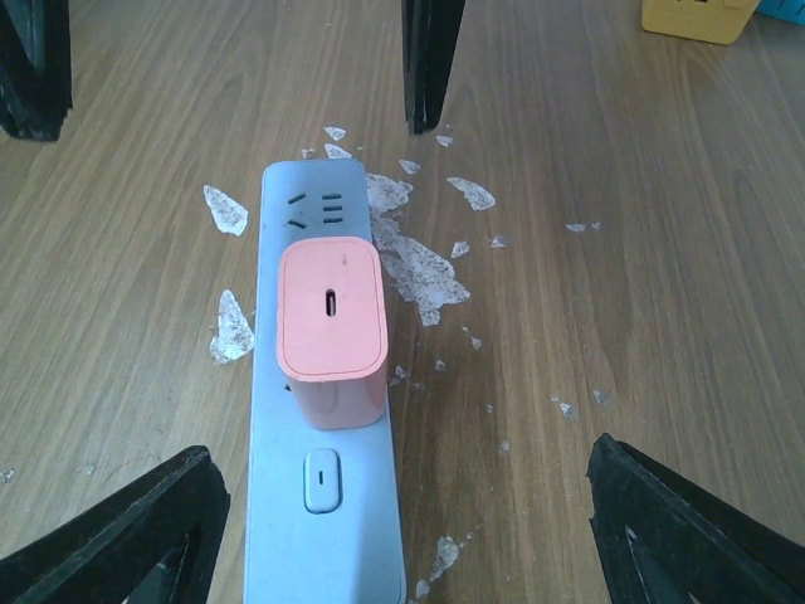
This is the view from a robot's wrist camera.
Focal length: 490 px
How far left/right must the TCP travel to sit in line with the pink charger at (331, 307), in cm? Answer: Around 1.9 centimetres to the left.
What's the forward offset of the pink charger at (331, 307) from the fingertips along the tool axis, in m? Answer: Approximately 0.043 metres.
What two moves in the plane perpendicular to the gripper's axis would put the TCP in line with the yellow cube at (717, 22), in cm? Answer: The sideways and vertical offset from the gripper's axis to the yellow cube at (717, 22) is 19.4 centimetres to the right and 9.5 centimetres up.
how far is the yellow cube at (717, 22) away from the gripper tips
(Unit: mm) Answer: The fingertips are 352 millimetres from the yellow cube at (717, 22).
